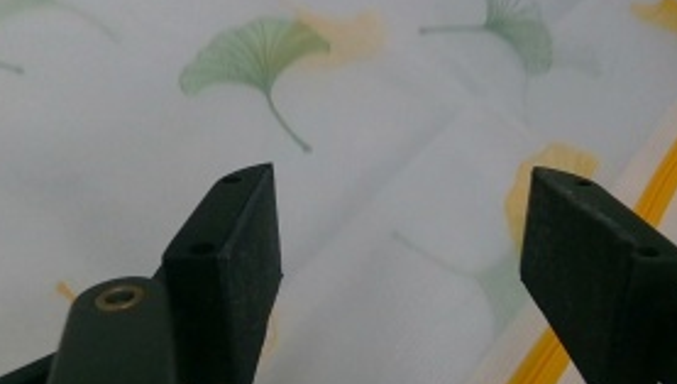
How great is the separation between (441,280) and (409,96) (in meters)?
0.074

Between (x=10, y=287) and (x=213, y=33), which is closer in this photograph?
(x=10, y=287)

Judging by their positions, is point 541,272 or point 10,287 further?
point 10,287

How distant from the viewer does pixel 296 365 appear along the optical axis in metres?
0.149

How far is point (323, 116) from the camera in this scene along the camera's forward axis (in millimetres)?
194

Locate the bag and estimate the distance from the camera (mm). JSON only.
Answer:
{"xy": [94, 111], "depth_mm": 186}

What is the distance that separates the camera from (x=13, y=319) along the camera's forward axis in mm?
149

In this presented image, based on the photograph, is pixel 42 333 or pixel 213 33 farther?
pixel 213 33

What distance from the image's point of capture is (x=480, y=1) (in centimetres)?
23.3

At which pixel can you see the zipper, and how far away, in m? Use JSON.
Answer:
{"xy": [536, 380], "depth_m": 0.150}

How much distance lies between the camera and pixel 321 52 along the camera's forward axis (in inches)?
8.23

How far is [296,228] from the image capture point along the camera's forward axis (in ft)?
0.559

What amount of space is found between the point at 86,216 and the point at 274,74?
0.082 meters

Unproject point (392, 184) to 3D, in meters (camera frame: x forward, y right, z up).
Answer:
(0.181, 0.019, 0.002)

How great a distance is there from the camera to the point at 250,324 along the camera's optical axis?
8.3 cm

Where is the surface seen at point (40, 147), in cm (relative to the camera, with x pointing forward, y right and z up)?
(17.6, -9.6, 1.4)

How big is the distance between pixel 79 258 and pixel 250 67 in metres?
0.090

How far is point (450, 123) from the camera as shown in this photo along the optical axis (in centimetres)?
19.6

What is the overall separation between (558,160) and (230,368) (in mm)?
155
